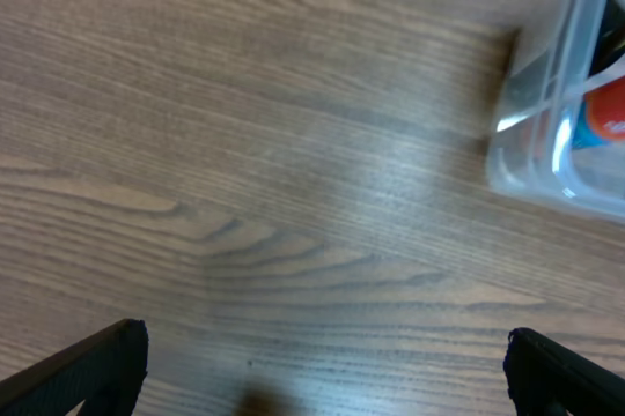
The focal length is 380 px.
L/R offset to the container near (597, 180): 17.7 cm to the right
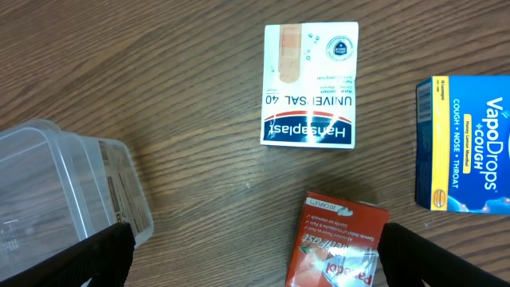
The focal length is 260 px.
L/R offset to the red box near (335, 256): 7.0 cm to the right
